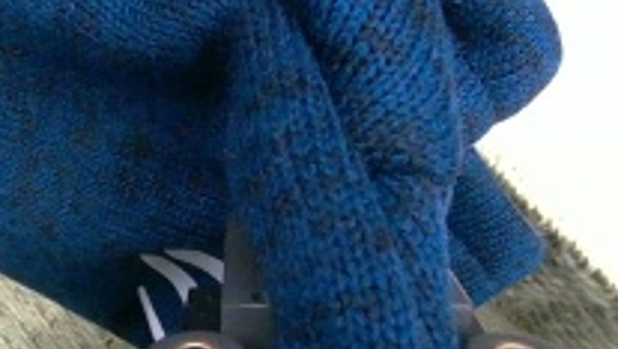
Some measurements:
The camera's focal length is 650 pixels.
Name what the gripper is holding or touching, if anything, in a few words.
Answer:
A blue knitted fabric item
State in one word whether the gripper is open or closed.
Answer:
Open
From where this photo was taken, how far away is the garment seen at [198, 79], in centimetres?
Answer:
9.7 centimeters
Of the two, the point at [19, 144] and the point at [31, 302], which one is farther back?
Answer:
the point at [31, 302]
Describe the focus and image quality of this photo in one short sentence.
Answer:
The image is low-resolution and somewhat soft, though the knit texture is still visible.
